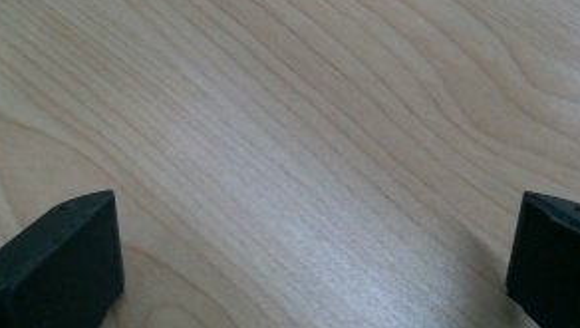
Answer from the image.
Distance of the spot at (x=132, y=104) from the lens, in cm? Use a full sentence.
The estimated depth of the spot at (x=132, y=104) from the camera is 12.2 cm.
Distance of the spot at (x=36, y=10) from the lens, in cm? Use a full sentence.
The estimated depth of the spot at (x=36, y=10) from the camera is 13.8 cm.
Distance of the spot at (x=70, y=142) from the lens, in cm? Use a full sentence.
The estimated depth of the spot at (x=70, y=142) from the camera is 11.5 cm.
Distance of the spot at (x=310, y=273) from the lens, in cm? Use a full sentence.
The estimated depth of the spot at (x=310, y=273) from the camera is 10.1 cm.
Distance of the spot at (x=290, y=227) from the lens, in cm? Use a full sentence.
The estimated depth of the spot at (x=290, y=227) from the camera is 10.6 cm.
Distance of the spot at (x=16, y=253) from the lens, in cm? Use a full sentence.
The estimated depth of the spot at (x=16, y=253) from the camera is 6.1 cm.
